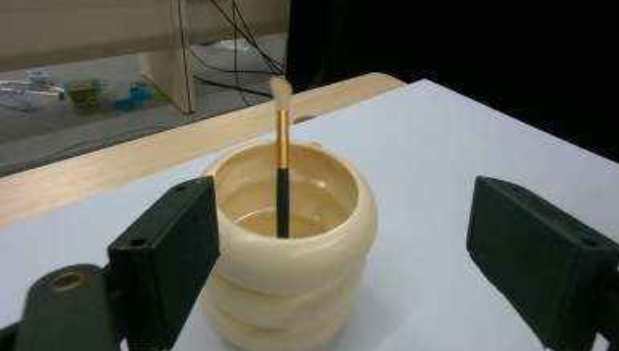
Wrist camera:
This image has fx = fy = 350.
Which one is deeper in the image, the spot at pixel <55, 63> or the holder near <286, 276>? the spot at pixel <55, 63>
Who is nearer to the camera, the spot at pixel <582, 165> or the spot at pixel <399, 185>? the spot at pixel <399, 185>
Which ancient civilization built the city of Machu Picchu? The Inca civilization built Machu Picchu.
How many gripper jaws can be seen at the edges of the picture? Two
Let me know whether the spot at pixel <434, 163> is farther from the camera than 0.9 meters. no
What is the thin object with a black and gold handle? A brush
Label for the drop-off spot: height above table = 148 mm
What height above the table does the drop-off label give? 148 mm
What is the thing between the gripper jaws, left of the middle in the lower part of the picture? It is a cream-colored ribbed pot.
